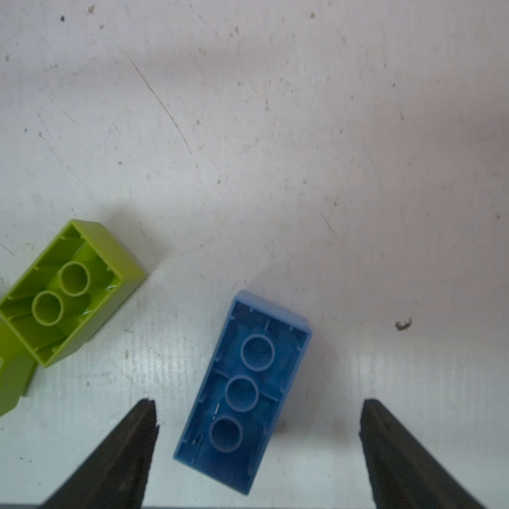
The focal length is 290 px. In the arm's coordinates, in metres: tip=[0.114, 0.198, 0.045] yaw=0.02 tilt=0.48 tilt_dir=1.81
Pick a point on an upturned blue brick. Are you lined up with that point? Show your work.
Upturned blue brick: pixel (243, 393)
Spot straight below the gripper: (258, 387)
Offset right in the picture ≈ -0.006 m
Offset up in the picture ≈ -0.003 m
Picture right, in the arm's axes = (cos(yaw), sin(yaw)) = (cos(0.02), sin(0.02)) = (1.000, 0.020)
Picture up, in the arm's axes = (-sin(yaw), cos(yaw)) = (-0.020, 1.000)
Move = offset right × picture right + offset up × picture up = -0.006 × (1.000, 0.020) + (-0.003) × (-0.020, 1.000) = (-0.006, -0.003) m
Target = tip + move = (0.114, 0.198) + (-0.006, -0.003) = (0.108, 0.195) m
Length of the move = √((-0.006)² + (-0.003)²) = 0.007 m
Lined up (within 0.02 m)? 0.007 < 0.02, so yes
